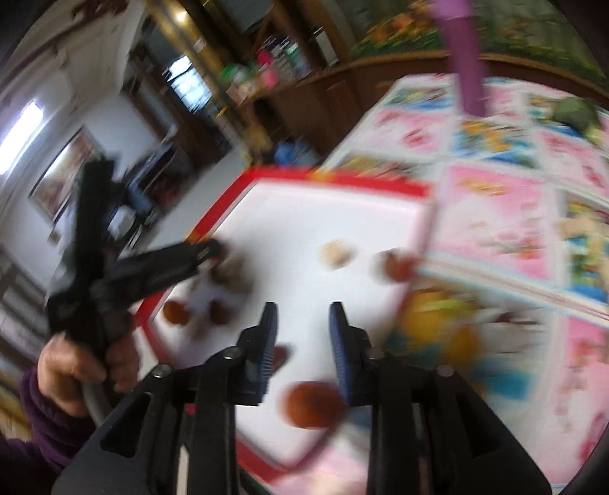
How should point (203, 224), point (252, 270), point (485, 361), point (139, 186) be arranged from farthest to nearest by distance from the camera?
1. point (139, 186)
2. point (203, 224)
3. point (252, 270)
4. point (485, 361)

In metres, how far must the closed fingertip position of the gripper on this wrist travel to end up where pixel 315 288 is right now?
0.070

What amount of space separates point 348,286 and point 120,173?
504.6 cm

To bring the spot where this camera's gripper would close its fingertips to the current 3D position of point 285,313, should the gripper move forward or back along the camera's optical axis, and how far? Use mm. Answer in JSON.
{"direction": "forward", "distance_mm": 65}

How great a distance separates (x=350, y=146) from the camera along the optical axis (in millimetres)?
319

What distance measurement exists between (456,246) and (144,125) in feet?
17.714

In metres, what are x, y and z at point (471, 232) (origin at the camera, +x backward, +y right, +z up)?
(-0.168, 0.152, 0.017)

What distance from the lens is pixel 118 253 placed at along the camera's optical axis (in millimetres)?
2945

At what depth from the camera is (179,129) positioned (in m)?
2.954

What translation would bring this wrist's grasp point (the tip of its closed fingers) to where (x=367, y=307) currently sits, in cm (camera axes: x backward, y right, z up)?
(-4.1, 4.9, -0.6)

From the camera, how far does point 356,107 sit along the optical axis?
4.127 ft

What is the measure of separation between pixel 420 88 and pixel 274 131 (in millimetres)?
1818

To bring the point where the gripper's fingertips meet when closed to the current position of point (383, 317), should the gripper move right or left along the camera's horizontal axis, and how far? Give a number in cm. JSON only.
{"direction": "right", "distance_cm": 5.9}

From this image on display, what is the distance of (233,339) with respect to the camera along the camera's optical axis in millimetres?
198

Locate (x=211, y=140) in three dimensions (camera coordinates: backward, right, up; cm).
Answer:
(-329.7, -145.4, 178.7)

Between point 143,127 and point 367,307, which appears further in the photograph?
point 143,127

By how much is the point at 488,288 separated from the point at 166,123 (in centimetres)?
495.7

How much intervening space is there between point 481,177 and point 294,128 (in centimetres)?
162.6

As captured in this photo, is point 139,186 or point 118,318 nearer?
point 118,318

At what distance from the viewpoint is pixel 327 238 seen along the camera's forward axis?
22.6cm

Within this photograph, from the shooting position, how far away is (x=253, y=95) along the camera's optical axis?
151.9cm

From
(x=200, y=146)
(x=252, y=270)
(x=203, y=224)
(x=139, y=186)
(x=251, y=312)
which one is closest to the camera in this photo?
(x=251, y=312)

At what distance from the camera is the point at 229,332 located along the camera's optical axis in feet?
0.672

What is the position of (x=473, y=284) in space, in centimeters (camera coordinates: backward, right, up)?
(-14.3, 13.2, -2.6)

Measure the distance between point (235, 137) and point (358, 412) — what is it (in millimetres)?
2421

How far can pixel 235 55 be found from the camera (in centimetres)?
144.5

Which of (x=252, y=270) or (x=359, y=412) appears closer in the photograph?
(x=359, y=412)
